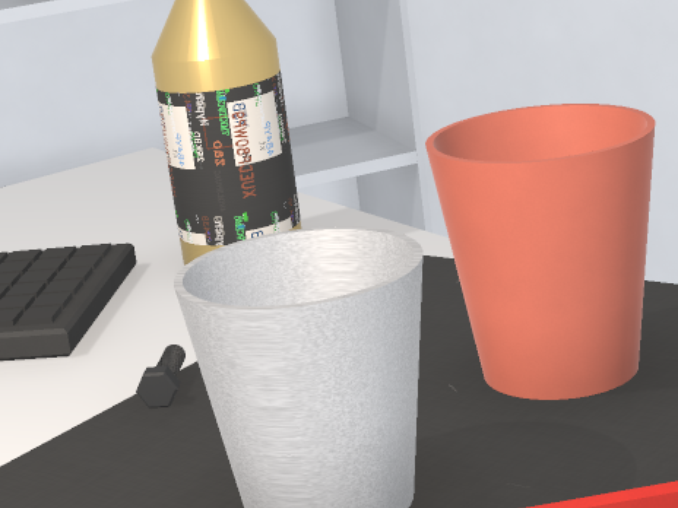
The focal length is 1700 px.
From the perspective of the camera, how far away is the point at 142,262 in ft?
2.972

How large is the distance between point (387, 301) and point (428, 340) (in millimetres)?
196

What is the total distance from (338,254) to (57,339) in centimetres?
21.0

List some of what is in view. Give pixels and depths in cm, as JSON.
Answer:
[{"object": "cup", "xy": [550, 241], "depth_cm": 63.6}, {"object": "bolt", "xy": [162, 378], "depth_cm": 70.0}]

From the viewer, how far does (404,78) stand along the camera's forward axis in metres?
1.722

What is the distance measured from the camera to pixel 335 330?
542mm

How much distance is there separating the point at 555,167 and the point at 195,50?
0.270m

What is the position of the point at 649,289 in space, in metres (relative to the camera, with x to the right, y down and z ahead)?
(0.139, 0.016, 0.770)

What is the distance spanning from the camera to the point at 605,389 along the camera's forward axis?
2.187 feet

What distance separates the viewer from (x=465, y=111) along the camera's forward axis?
66.31 inches

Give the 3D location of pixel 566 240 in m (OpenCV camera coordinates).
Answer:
(0.084, -0.005, 0.636)

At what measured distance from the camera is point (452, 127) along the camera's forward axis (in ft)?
2.262

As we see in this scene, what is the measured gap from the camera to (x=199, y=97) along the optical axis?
2.761ft

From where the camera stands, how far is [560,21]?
62.25 inches
